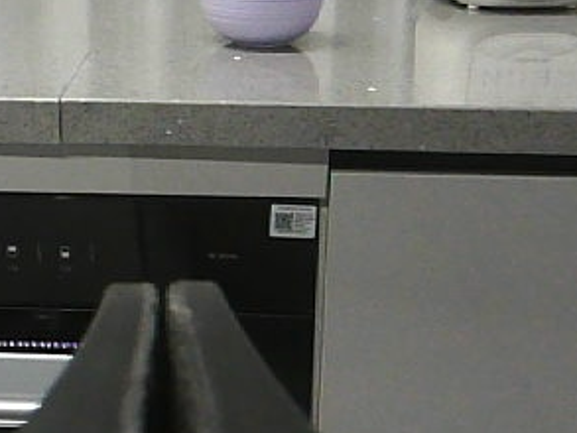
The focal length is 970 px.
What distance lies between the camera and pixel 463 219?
34.15 inches

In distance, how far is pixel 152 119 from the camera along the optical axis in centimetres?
80.3

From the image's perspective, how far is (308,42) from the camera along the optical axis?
3.406 feet

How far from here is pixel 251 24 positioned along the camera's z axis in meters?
0.969

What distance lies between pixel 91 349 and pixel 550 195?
2.623 ft

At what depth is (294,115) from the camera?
2.656 feet

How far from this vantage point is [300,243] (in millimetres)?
873

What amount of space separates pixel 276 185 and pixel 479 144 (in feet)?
0.557

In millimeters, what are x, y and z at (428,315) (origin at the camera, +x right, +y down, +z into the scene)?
(121, 86, 903)

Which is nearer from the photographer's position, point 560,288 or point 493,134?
point 493,134

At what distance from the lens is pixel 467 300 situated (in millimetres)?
898

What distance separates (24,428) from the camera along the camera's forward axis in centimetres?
8.5

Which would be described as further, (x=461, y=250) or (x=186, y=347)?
(x=461, y=250)

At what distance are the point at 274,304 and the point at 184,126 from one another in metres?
0.189

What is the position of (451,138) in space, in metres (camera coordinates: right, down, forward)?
(0.133, -0.065, 0.826)

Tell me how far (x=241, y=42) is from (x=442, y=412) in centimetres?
40.3

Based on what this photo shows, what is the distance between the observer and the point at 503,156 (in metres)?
0.848

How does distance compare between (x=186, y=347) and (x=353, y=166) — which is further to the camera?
(x=353, y=166)

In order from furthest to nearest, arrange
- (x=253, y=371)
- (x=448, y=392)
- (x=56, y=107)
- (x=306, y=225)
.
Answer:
(x=448, y=392) > (x=306, y=225) > (x=56, y=107) > (x=253, y=371)

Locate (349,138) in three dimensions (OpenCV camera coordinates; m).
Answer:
(0.050, -0.064, 0.820)

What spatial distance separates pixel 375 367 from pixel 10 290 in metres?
0.335

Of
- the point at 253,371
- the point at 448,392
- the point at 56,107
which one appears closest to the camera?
the point at 253,371

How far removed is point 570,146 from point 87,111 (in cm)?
39.5
